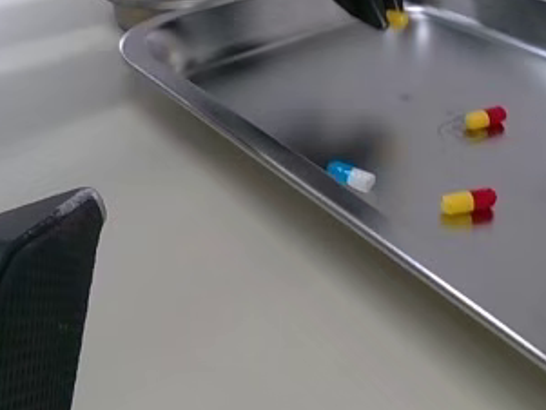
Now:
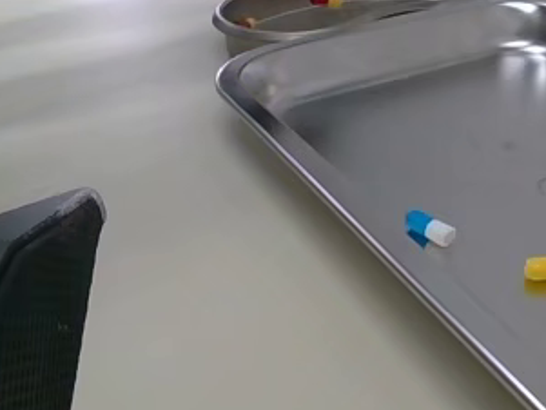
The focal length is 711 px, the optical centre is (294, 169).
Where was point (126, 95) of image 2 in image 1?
[17, 71]
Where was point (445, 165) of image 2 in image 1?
[351, 119]
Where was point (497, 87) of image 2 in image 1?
[384, 45]
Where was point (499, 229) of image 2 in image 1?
[411, 172]
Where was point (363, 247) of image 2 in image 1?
[292, 199]
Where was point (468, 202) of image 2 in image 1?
[379, 151]
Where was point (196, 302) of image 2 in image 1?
[142, 265]
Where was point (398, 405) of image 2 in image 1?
[352, 334]
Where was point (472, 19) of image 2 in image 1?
out of view
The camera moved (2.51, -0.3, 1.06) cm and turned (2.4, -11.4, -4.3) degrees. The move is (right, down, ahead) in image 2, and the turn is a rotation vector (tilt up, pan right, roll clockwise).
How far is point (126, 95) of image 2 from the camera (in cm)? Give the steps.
Match in image 1: (17, 71)
Lens distortion: small
With the camera's turn undone = (17, 71) rotated by (-2.4, 11.4, 4.3) degrees = (177, 91)
Disparity in x = 177 - 126 = 51 px
Pixels from centre = 177 - 294 = -117 px
Depth = (focal length * move right - pixels from centre * move ahead) / disparity = (711 * 2.51 - (-117) * 1.06) / 51 = (1784.61 - (-124.02)) / 51 = 1908.63 / 51 = 37.4 cm
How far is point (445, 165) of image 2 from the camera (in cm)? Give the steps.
Match in image 1: (351, 119)
Lens distortion: small
With the camera's turn undone = (351, 119) rotated by (-2.4, 11.4, 4.3) degrees = (500, 158)
Disparity in x = 500 - 445 = 55 px
Pixels from centre = 500 - 294 = 206 px
Depth = (focal length * move right - pixels from centre * move ahead) / disparity = (711 * 2.51 - 206 * 1.06) / 55 = (1784.61 - 218.36) / 55 = 1566.25 / 55 = 28.5 cm
